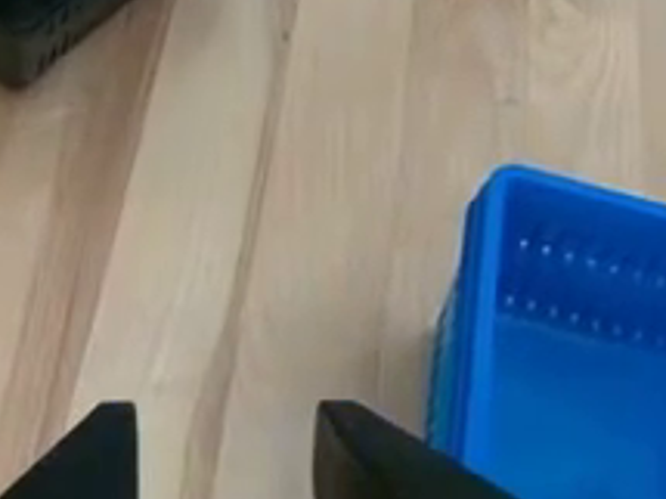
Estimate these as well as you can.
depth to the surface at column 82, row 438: 9.1 centimeters
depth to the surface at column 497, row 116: 39.9 centimeters
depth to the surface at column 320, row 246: 34.9 centimeters
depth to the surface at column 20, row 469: 28.2 centimeters
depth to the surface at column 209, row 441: 30.3 centimeters
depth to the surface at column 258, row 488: 30.1 centimeters
